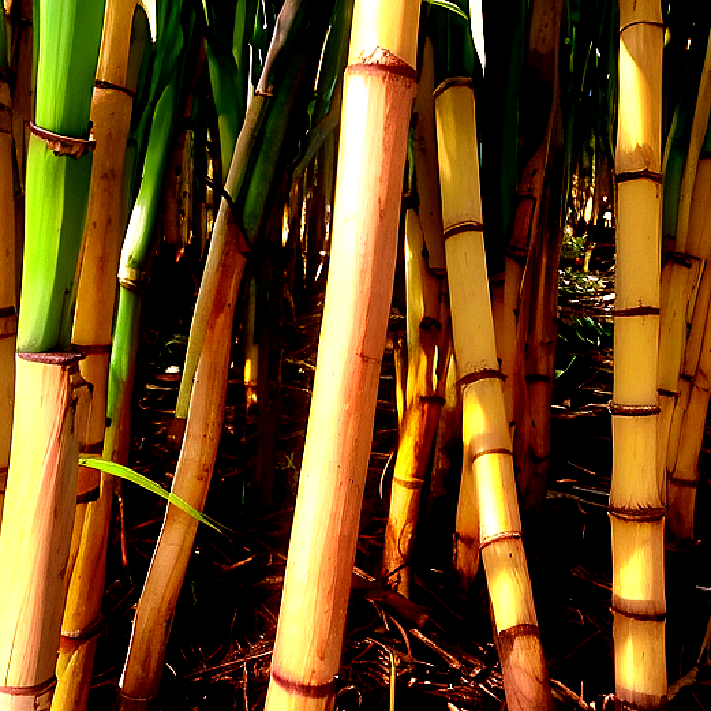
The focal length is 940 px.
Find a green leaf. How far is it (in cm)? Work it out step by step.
Position in the image: (148, 487)
Edges: (82, 456), (228, 530)
Span in pixels = √((228 - 82)² + (530 - 456)²) = 164 px
True span ≈ 10.9 cm
Depth = focal length · true span / span in pixels = 940 · 10.9 / 164 = 62.5 cm
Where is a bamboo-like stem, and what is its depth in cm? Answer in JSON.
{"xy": [348, 289], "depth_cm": 55.5}
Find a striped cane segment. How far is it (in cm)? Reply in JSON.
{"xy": [489, 427], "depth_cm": 74.8}
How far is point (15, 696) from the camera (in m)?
0.549
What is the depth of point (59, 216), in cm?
54.1
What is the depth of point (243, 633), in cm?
91.9
